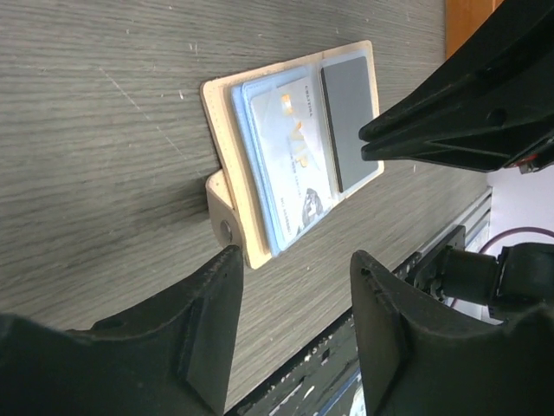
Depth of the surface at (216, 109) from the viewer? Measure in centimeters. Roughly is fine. 18 cm
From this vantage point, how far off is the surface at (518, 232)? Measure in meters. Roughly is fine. 0.66 m
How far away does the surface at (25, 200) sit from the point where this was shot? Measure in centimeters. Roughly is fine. 13 cm
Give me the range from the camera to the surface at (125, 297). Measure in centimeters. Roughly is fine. 16 cm
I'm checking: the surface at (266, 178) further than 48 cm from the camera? nope
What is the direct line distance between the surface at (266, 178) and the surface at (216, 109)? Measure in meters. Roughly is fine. 0.04 m
